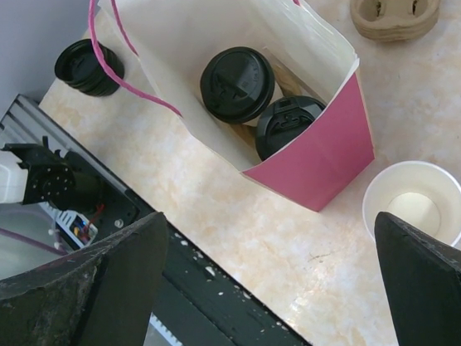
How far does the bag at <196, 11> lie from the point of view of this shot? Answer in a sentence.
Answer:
It's 0.370 metres away.
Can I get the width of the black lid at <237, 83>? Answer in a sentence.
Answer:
It measures about 0.086 metres.
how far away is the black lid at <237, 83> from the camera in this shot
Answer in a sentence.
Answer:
Its depth is about 0.405 metres.
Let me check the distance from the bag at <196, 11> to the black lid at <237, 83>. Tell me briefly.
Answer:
0.085 metres
